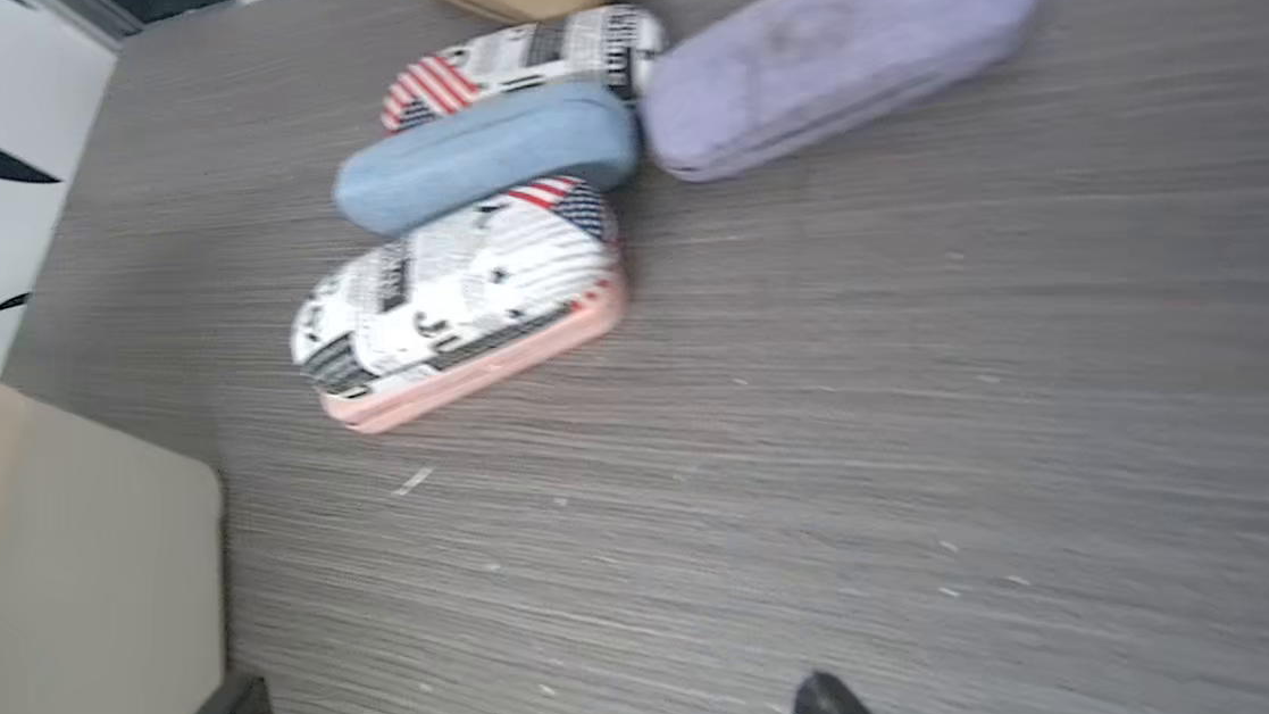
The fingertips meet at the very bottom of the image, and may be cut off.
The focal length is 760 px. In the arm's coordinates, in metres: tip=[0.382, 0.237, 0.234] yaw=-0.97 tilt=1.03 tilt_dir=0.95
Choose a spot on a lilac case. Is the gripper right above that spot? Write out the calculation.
Lilac case: pixel (858, 41)
Where the gripper would land: (859, 701)
Offset right in the picture ≈ 0.046 m
Offset up in the picture ≈ 0.223 m
Picture right, in the arm's axes = (cos(yaw), sin(yaw)) = (cos(-0.97), sin(-0.97)) = (0.565, -0.825)
Picture up, in the arm's axes = (-sin(yaw), cos(yaw)) = (0.825, 0.565)
Move = offset right × picture right + offset up × picture up = 0.046 × (0.565, -0.825) + 0.223 × (0.825, 0.565) = (0.210, 0.088) m
New position = tip + move = (0.382, 0.237) + (0.210, 0.088) = (0.592, 0.325) m
Length of the move = √(0.210² + 0.088²) = 0.228 m
Lined up (within 0.02 m)? 0.228 ≥ 0.02, so no
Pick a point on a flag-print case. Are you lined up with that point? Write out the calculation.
Flag-print case: pixel (502, 282)
Where the gripper would land: (859, 701)
Offset right in the picture ≈ -0.103 m
Offset up in the picture ≈ 0.143 m
Picture right, in the arm's axes = (cos(yaw), sin(yaw)) = (cos(-0.97), sin(-0.97)) = (0.565, -0.825)
Picture up, in the arm's axes = (-sin(yaw), cos(yaw)) = (0.825, 0.565)
Move = offset right × picture right + offset up × picture up = -0.103 × (0.565, -0.825) + 0.143 × (0.825, 0.565) = (0.060, 0.166) m
New position = tip + move = (0.382, 0.237) + (0.060, 0.166) = (0.442, 0.403) m
Length of the move = √(0.060² + 0.166²) = 0.177 m
Lined up (within 0.02 m)? 0.177 ≥ 0.02, so no
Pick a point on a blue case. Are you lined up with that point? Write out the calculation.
Blue case: pixel (554, 131)
Where the gripper would land: (859, 701)
Offset right in the picture ≈ -0.085 m
Offset up in the picture ≈ 0.216 m
Picture right, in the arm's axes = (cos(yaw), sin(yaw)) = (cos(-0.97), sin(-0.97)) = (0.565, -0.825)
Picture up, in the arm's axes = (-sin(yaw), cos(yaw)) = (0.825, 0.565)
Move = offset right × picture right + offset up × picture up = -0.085 × (0.565, -0.825) + 0.216 × (0.825, 0.565) = (0.130, 0.192) m
New position = tip + move = (0.382, 0.237) + (0.130, 0.192) = (0.512, 0.429) m
Length of the move = √(0.130² + 0.192²) = 0.232 m
Lined up (within 0.02 m)? 0.232 ≥ 0.02, so no
